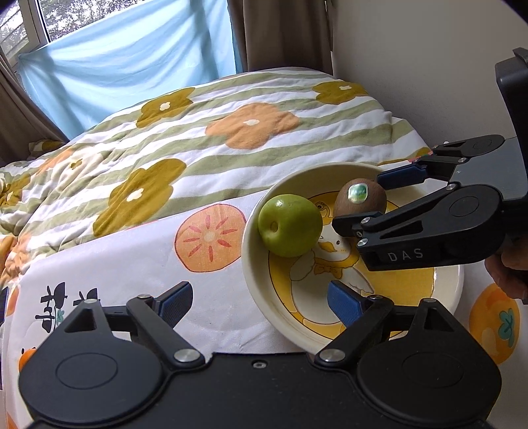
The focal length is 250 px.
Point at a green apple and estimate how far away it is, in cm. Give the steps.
Location: (290, 221)
Opposite edges: (260, 211), (317, 240)
Span in pixels = √((317 − 260)² + (240 − 211)²) = 64 px
Real span ≈ 5.4 cm
Depth = focal length × real span ÷ span in pixels = 250 × 5.4 ÷ 64 = 21.1 cm
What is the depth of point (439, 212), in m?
0.103
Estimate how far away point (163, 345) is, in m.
0.065
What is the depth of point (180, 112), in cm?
85.2
